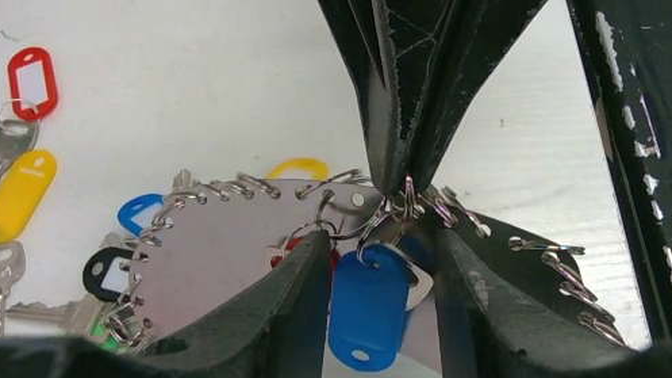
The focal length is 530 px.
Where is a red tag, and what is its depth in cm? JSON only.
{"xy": [30, 68], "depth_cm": 27.7}
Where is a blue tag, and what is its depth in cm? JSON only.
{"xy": [369, 291], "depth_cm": 15.1}
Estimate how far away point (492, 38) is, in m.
0.099
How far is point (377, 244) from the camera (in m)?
0.146
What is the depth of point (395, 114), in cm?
11.2
